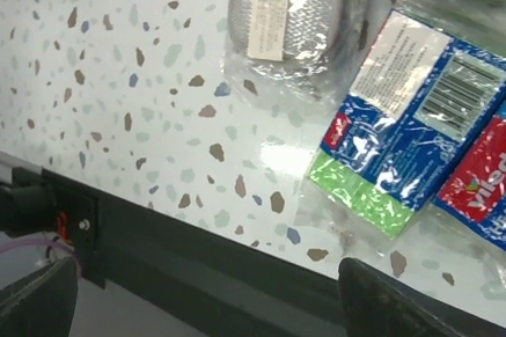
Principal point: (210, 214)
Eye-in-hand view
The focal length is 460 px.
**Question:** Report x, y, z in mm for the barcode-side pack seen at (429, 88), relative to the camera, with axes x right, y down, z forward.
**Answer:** (118, -68, 245)

